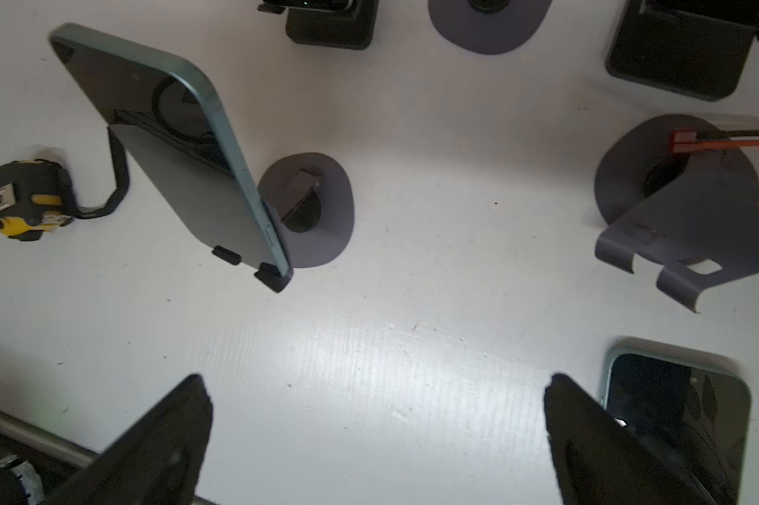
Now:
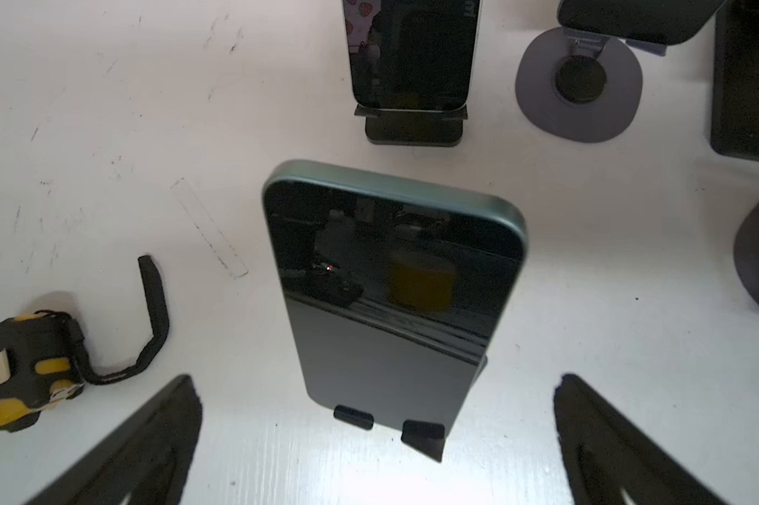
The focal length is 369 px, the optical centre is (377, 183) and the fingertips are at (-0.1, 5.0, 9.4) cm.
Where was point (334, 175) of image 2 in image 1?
[100, 39]
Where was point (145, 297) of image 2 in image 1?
[111, 158]
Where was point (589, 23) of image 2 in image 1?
out of view
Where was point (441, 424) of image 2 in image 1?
[275, 265]
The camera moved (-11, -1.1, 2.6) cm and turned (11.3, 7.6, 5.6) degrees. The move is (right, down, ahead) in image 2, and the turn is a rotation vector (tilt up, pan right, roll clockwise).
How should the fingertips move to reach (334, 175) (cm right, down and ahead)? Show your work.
In image 1: (100, 39)
Lens distortion: small
With the camera's turn undone = (100, 39) rotated by (-11.3, -7.6, -5.6) degrees = (22, 137)
Disparity in x = 22 - 334 = -312 px
Pixels from centre = 22 - 377 = -355 px
Depth = (focal length · move right - pixels from centre · move ahead) / disparity = (369 · (-11) - (-355) · 2.6) / (-312) = (-4059 - (-923)) / (-312) = -3136 / (-312) = 10.1 cm
Right of the camera = (x - centre x) · depth / focal length = (334 - 377) · 10.1 / 369 = -1.2 cm
Down from the camera = (y - centre y) · depth / focal length = (175 - 183) · 10.1 / 369 = -0.2 cm
Offset = (right, down, depth) - fingertips = (-1.2, -0.2, 10.1) - (-0.1, 5.0, 9.4) = (-1.1, -5.2, 0.7) cm
Is that point where the fingertips would close? no
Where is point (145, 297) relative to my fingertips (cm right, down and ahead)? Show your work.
In image 1: (111, 158)
Lens distortion: small
With the camera's turn undone = (111, 158) rotated by (-11.3, -7.6, -5.6) degrees = (26, 265)
Disparity in x = 26 - 145 = -119 px
Pixels from centre = 26 - 377 = -351 px
Depth = (focal length · move right - pixels from centre · move ahead) / disparity = (369 · (-11) - (-351) · 2.6) / (-119) = (-4059 - (-912.6)) / (-119) = -3146.4 / (-119) = 26.4 cm
Right of the camera ≈ -16.7 cm
Down from the camera ≈ 7.7 cm
Offset = (right, down, depth) - fingertips = (-16.7, 7.7, 26.4) - (-0.1, 5.0, 9.4) = (-16.6, 2.7, 17.0) cm
Is that point where the fingertips would close? no
